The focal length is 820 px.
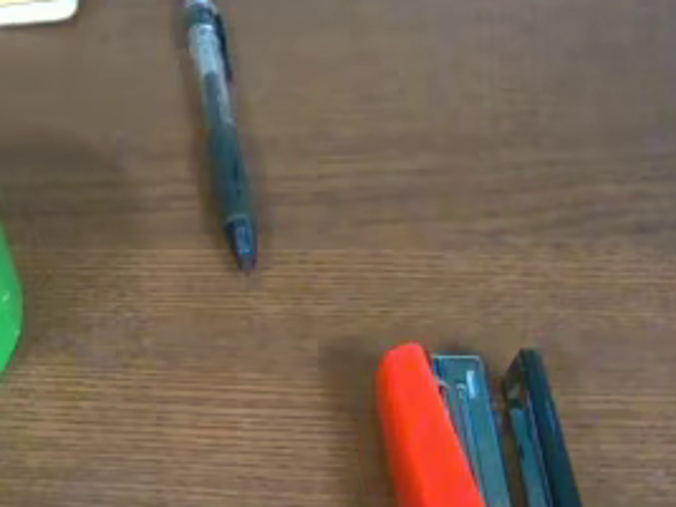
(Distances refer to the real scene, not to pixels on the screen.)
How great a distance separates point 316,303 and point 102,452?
0.08 metres

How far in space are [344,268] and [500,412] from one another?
2.43 inches

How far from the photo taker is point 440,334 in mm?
246

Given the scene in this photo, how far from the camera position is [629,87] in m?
0.32

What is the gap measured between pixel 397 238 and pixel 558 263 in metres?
0.05

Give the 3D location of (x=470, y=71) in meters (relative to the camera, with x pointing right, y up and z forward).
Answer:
(0.046, 0.065, 0.318)

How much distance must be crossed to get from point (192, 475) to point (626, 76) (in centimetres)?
21.3

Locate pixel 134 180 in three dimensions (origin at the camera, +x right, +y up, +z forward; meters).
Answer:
(-0.068, 0.025, 0.271)

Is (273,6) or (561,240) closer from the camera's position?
(561,240)

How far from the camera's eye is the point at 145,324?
23.7 cm

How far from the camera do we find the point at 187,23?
1.046ft

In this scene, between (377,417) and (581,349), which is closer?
(377,417)

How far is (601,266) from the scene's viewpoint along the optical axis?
10.49 inches

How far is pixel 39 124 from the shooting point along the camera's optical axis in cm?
28.4

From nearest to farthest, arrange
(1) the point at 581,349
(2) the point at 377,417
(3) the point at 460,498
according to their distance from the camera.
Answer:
(3) the point at 460,498
(2) the point at 377,417
(1) the point at 581,349

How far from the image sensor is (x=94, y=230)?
257 millimetres

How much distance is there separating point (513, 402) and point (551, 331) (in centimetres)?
3.2

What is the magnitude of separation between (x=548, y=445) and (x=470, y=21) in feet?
0.60

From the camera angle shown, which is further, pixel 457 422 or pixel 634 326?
pixel 634 326

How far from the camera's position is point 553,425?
0.22 meters

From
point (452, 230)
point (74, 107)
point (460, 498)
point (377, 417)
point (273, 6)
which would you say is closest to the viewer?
point (460, 498)

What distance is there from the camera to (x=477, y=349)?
243 millimetres

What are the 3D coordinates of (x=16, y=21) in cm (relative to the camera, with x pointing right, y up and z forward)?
(-12.9, 9.4, 31.7)
